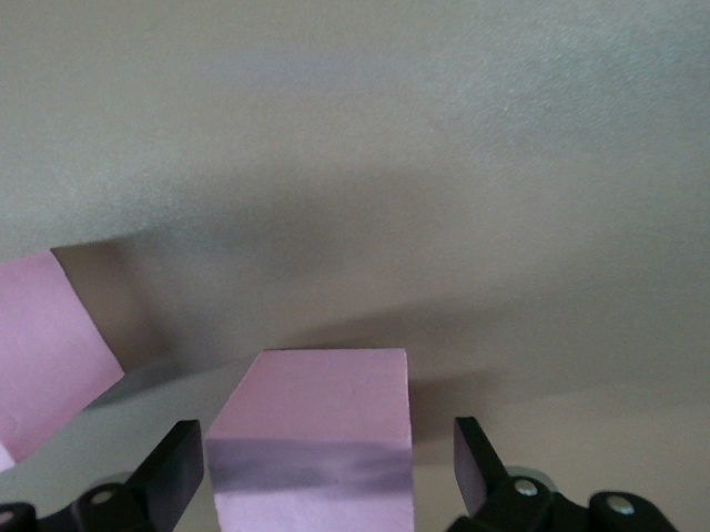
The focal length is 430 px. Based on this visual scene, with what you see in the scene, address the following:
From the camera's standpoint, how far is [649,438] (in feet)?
0.594

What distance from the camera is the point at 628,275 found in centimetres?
16.3

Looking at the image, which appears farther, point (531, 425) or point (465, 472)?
point (531, 425)

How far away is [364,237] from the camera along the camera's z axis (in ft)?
0.542

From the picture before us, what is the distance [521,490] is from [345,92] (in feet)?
0.436

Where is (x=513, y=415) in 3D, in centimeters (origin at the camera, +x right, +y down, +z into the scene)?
(6.6, 6.3, 18.2)

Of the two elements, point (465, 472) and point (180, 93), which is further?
point (180, 93)

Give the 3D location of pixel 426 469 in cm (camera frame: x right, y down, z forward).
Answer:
(3.1, 9.1, 19.3)

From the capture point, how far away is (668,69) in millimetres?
143

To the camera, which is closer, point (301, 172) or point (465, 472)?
point (465, 472)

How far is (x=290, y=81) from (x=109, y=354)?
0.138m

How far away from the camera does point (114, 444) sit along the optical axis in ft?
0.658

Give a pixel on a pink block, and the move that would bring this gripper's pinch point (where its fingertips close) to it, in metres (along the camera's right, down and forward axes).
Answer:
[316, 427], offset (-0.001, -0.013, -0.039)

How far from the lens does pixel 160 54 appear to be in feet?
0.496

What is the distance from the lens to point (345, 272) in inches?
6.67

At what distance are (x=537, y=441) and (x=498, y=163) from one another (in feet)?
0.395

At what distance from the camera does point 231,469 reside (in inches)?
4.85

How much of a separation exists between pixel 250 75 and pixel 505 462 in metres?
0.190
